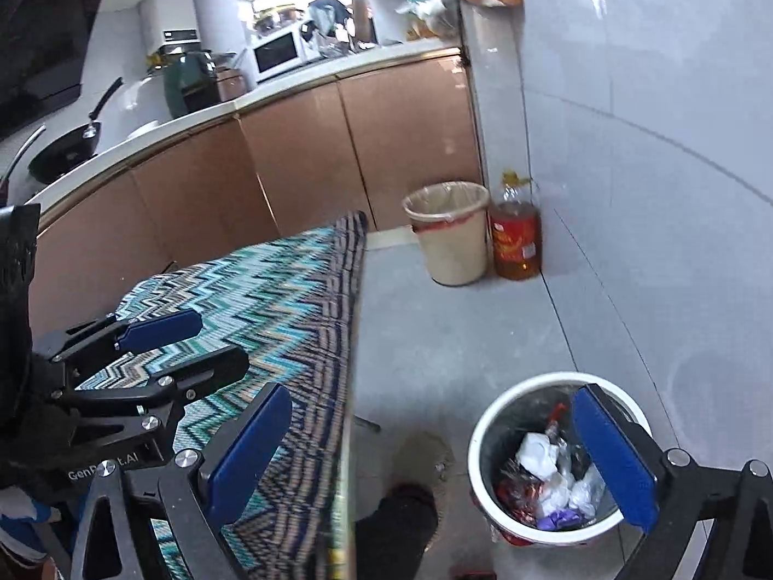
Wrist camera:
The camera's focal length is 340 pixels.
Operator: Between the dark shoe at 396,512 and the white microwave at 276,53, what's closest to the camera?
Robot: In the depth comparison of the dark shoe at 396,512 and the white microwave at 276,53, the closer one is the dark shoe.
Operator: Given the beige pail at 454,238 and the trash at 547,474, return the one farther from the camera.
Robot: When the beige pail at 454,238 and the trash at 547,474 are compared by camera distance, the farther is the beige pail.
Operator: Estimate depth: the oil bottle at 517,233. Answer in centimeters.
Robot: In this image, the depth of the oil bottle at 517,233 is roughly 100 cm.
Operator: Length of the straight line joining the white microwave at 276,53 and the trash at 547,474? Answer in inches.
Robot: Measured point to point, the white microwave at 276,53 and the trash at 547,474 are 79 in apart.
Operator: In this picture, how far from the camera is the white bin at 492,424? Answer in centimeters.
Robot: Relative to the camera, the white bin at 492,424 sits at a depth of 44 cm.
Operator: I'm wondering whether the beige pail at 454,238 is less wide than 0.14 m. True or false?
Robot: false
